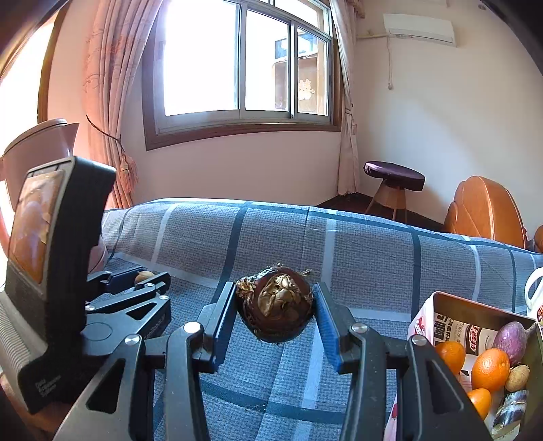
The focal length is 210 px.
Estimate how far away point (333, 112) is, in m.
1.786
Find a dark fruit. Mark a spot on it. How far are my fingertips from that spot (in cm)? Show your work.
Where the fingertips would meet: at (275, 291), depth ≈ 12.9 cm
Dark fruit: at (274, 300), depth ≈ 9.9 cm
Ahead = object depth − fingertip depth = 9.9 − 12.9 = -3.0 cm
Right of the fingertips ≈ -0.1 cm
Down from the fingertips ≈ -0.4 cm
Distance = √(ahead² + right² + down²) = √((-3.0)² + (-0.1)² + (-0.4)²) = 3.0 cm
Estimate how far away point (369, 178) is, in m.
2.113
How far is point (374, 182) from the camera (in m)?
2.096
